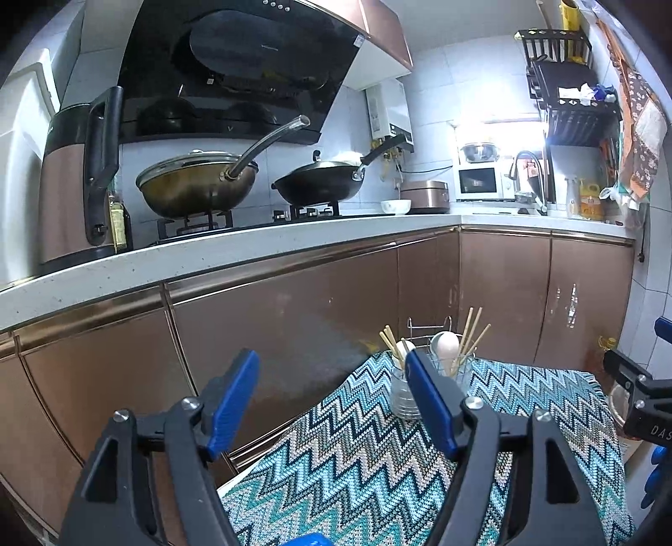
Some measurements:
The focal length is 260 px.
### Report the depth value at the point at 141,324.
~26 centimetres

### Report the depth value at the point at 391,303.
~68 centimetres

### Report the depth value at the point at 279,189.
~82 centimetres

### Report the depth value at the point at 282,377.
~45 centimetres

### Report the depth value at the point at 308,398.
~50 centimetres

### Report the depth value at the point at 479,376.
~48 centimetres

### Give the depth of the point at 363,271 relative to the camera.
~58 centimetres

